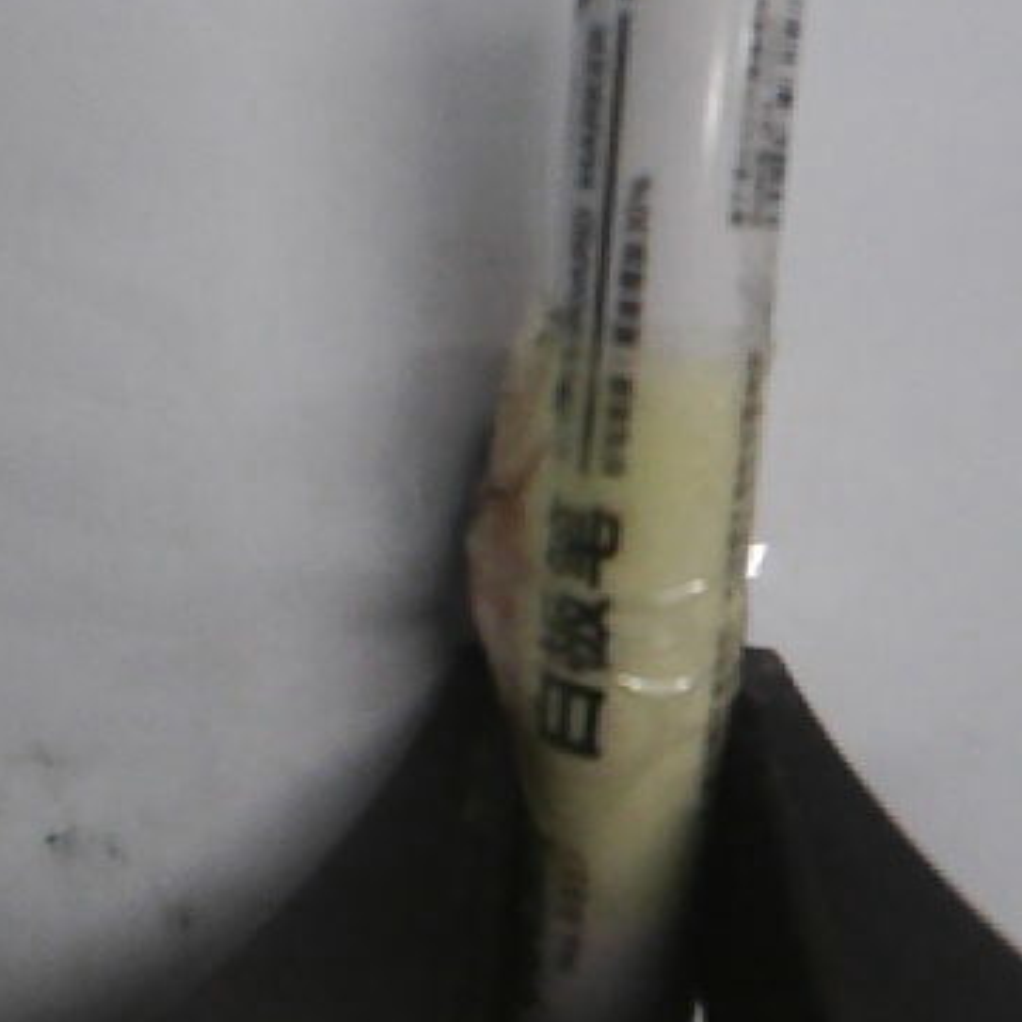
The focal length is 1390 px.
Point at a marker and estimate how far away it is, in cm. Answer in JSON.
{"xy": [662, 303], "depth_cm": 9.1}
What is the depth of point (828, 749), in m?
0.096
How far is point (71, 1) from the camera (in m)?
0.106
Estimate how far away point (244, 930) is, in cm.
11.2
